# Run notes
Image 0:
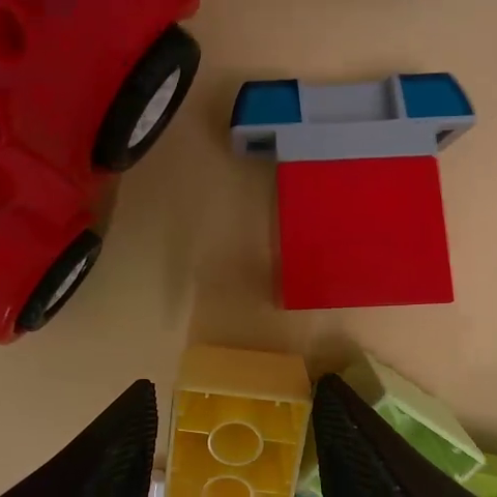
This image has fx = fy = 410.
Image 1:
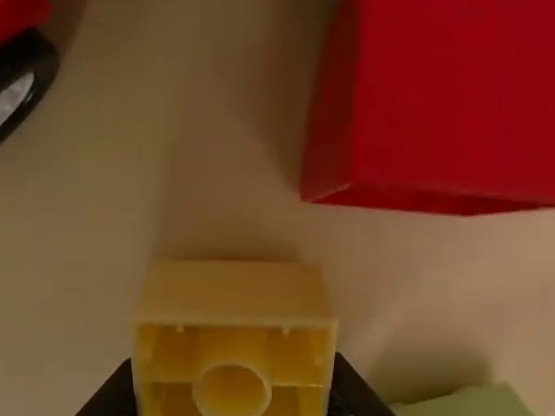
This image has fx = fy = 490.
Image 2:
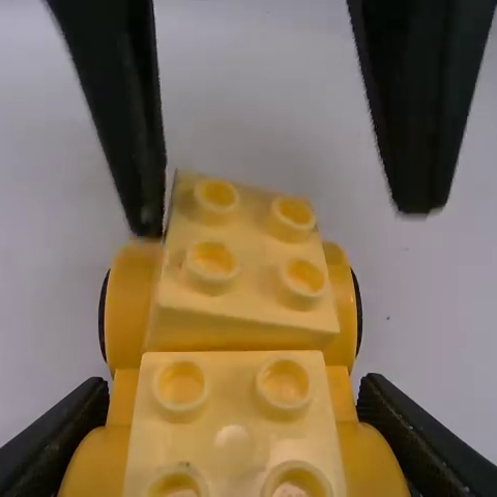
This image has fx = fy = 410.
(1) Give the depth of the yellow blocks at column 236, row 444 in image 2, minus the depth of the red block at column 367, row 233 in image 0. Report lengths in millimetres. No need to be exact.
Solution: -22 millimeters
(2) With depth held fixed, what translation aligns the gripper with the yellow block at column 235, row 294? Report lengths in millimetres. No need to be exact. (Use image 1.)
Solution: left by 0 millimeters, then up by 24 millimeters
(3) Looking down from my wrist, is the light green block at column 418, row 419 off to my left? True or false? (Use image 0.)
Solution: false
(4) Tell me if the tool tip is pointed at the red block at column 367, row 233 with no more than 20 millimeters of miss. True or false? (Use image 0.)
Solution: false
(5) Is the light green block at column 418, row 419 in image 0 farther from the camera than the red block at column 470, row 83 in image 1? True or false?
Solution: true
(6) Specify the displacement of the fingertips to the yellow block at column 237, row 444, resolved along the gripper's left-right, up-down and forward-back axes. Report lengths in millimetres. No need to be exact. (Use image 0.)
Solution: left by 0 millimeters, then down by 12 millimeters, then back by 3 millimeters
